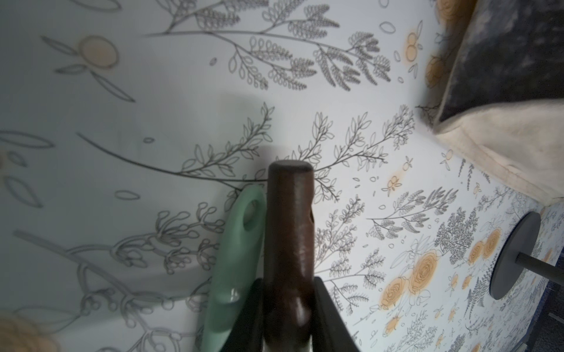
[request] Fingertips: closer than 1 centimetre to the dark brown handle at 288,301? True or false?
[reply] false
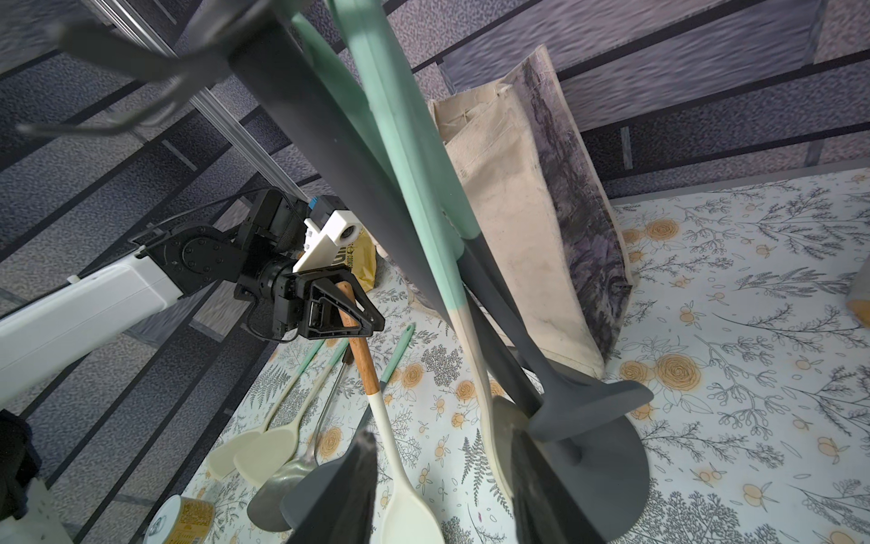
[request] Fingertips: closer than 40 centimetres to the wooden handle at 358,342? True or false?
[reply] true
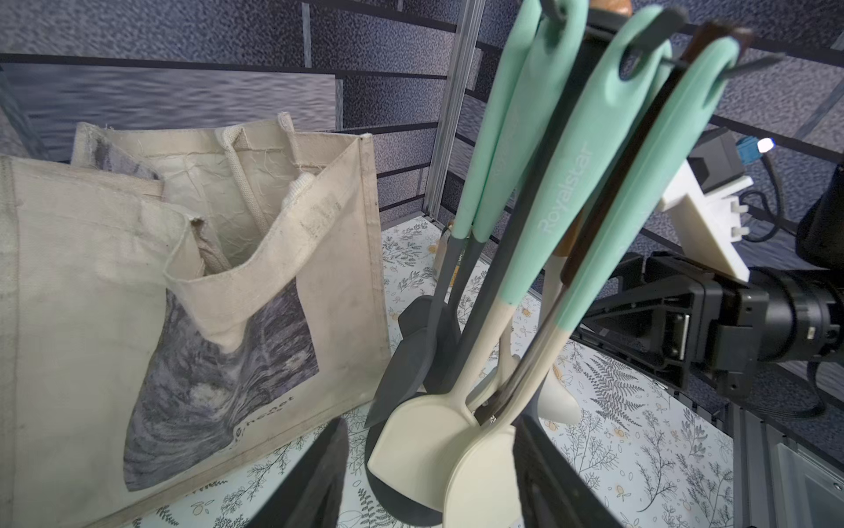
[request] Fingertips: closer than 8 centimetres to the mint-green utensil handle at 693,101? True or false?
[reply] false
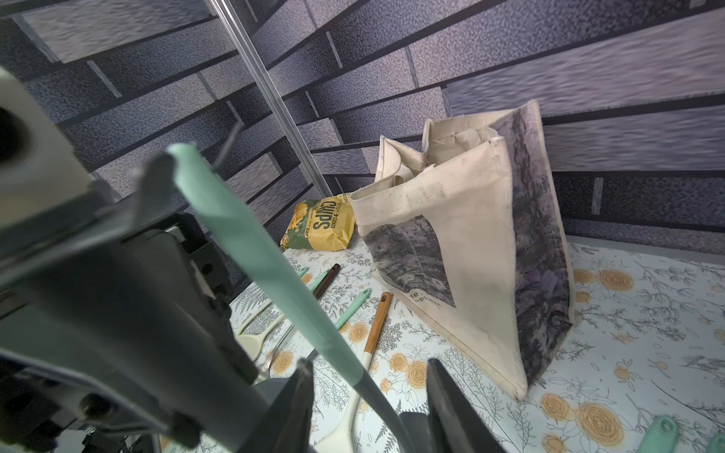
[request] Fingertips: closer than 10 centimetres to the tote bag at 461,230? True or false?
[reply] false
